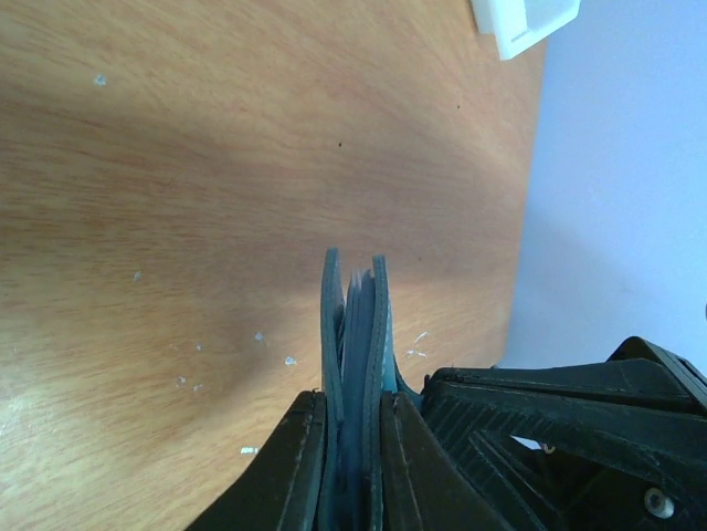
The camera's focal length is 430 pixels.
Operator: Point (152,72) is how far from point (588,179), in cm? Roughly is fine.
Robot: It's about 68 centimeters.
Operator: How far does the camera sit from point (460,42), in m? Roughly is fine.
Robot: Roughly 0.36 meters.
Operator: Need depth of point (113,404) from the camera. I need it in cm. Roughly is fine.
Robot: 14 centimeters from the camera.
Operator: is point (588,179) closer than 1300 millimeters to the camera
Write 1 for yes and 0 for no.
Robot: 1
